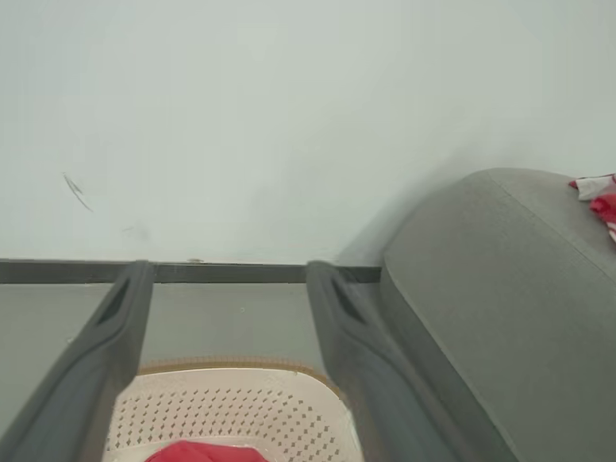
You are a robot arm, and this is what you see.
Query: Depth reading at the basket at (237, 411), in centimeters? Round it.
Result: It's about 44 centimetres away.
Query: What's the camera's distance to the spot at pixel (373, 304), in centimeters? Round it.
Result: It's roughly 77 centimetres from the lens.
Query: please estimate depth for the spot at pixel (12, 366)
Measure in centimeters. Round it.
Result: About 42 centimetres.
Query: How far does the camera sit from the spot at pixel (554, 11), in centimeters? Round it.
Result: It's 54 centimetres away.
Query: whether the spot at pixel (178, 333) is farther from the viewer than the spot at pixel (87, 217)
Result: Yes
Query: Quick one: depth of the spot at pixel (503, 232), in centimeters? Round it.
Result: The spot at pixel (503, 232) sits about 55 centimetres away.
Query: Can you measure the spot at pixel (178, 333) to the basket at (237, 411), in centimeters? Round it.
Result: approx 17 centimetres
